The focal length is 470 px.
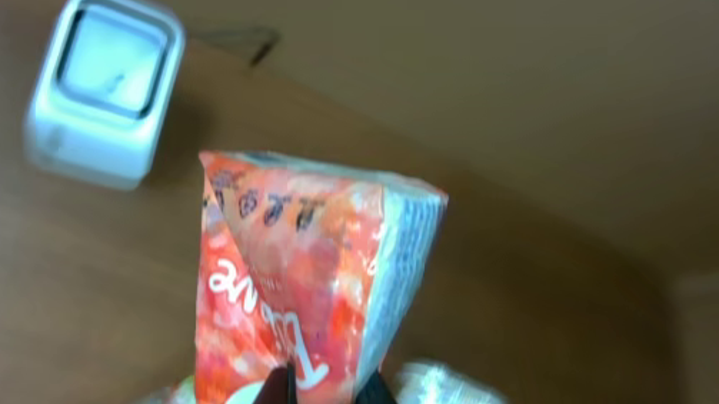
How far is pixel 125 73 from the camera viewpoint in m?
0.340

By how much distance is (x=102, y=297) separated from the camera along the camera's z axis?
339 mm

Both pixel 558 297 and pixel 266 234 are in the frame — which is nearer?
pixel 266 234

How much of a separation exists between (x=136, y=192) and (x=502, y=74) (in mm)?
358

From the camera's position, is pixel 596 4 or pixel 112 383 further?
pixel 596 4

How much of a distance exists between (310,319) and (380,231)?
0.020 meters

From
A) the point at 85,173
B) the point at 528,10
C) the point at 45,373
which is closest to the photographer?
the point at 45,373

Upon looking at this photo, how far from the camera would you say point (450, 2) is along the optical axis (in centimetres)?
41.0

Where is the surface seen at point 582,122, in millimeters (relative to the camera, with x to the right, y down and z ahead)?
(229, -82, 498)

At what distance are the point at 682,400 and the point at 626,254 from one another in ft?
0.631

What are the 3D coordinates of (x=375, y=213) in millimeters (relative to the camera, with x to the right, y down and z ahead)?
(2, 2, 76)

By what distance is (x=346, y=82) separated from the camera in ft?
1.656

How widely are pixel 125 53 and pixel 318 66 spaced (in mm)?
207

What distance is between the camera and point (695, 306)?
64.3cm

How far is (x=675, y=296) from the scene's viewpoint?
666mm

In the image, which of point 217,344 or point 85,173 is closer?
point 217,344

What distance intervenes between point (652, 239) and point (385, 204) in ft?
2.232

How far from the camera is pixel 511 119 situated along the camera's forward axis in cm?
51.5

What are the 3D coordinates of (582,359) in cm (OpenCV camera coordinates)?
(25.9, 18.4, 54.9)

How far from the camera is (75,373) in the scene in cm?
31.4

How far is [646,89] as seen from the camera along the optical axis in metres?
0.446

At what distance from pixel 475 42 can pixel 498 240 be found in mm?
231

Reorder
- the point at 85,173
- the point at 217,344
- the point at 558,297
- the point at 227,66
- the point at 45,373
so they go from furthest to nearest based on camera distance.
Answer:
the point at 558,297
the point at 227,66
the point at 85,173
the point at 45,373
the point at 217,344
